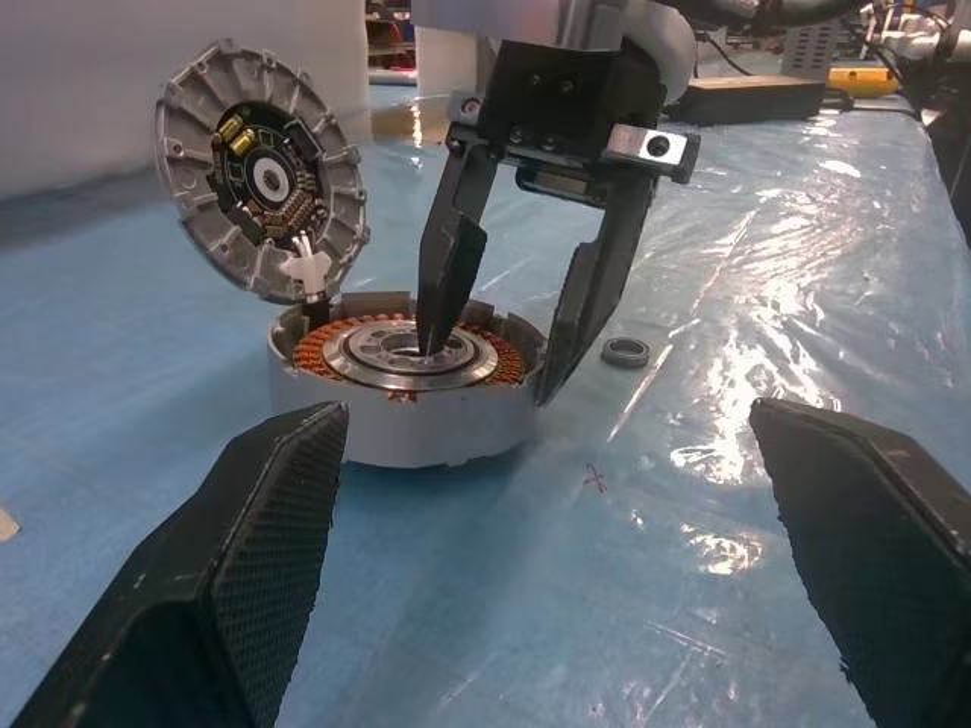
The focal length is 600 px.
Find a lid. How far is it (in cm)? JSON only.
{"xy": [258, 163], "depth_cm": 19.3}
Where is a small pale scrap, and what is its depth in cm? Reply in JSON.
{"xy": [8, 527], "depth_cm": 19.3}
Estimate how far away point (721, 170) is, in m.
0.585
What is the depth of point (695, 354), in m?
0.274
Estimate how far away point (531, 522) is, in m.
0.188
